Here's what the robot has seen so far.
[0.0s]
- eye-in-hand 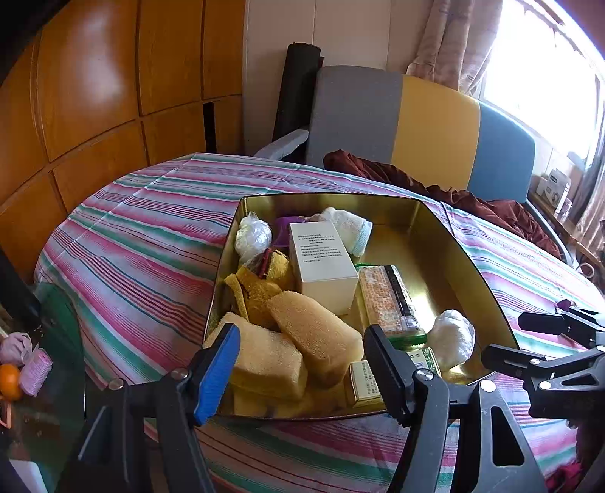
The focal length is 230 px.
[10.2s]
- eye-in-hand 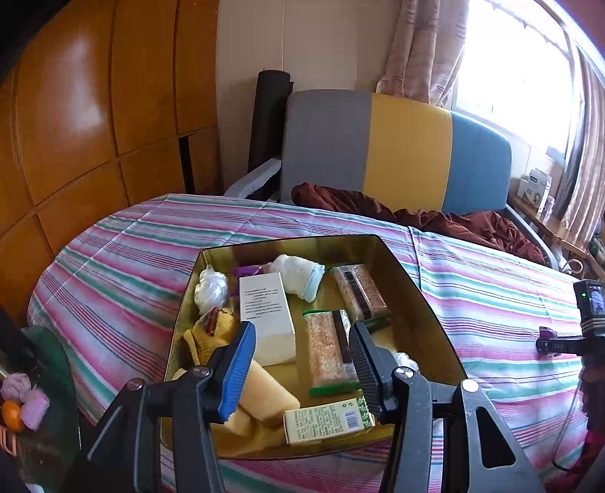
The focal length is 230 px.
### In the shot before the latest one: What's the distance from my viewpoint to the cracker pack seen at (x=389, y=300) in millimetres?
214 mm

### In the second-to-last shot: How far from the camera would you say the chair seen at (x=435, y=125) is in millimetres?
733 mm

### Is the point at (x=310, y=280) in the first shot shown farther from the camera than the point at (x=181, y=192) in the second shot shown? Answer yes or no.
no

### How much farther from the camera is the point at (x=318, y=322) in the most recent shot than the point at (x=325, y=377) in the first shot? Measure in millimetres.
103 mm

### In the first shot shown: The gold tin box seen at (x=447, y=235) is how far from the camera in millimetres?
265 mm

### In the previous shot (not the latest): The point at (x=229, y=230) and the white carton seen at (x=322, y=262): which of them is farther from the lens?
the point at (x=229, y=230)

